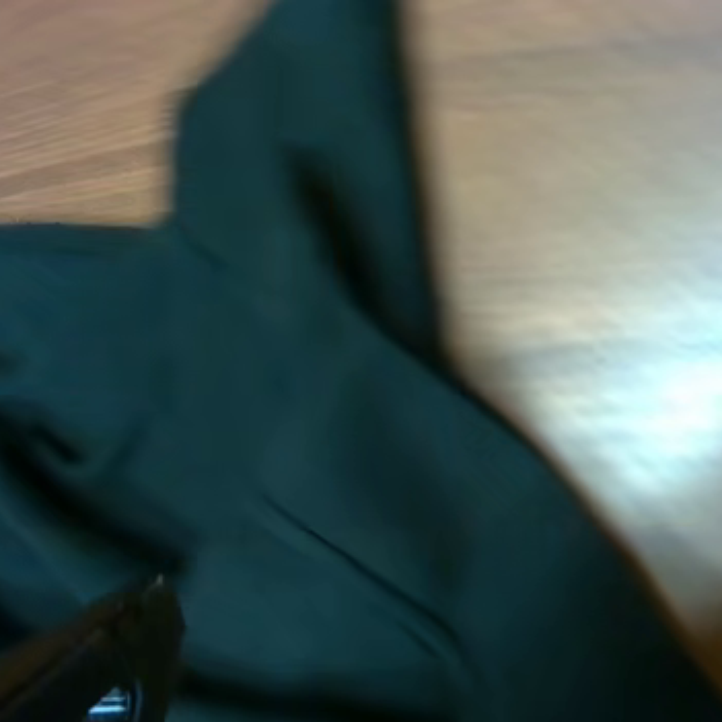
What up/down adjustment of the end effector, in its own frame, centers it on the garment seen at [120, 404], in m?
0.057 m down
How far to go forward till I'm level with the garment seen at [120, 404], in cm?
17.2 cm
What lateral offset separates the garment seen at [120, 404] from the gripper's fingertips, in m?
0.140 m to the left
